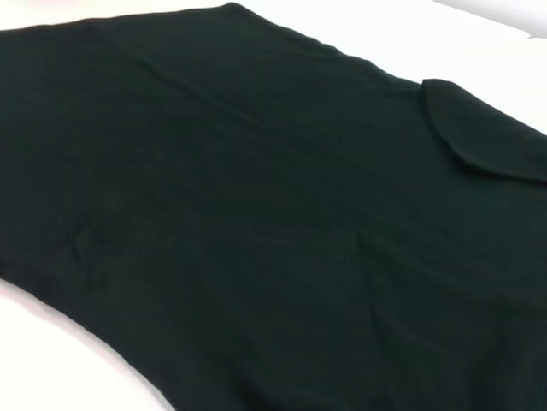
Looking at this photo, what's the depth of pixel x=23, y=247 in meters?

0.32 m.

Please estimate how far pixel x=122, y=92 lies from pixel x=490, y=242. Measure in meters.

0.36 m.

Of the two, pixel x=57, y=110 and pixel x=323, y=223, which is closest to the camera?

Pixel x=323, y=223.

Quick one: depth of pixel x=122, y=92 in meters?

0.51 m.

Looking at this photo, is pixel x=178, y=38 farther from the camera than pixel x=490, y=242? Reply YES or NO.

YES.

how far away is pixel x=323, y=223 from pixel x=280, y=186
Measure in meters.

0.05 m.

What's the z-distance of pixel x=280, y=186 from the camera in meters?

0.41 m.

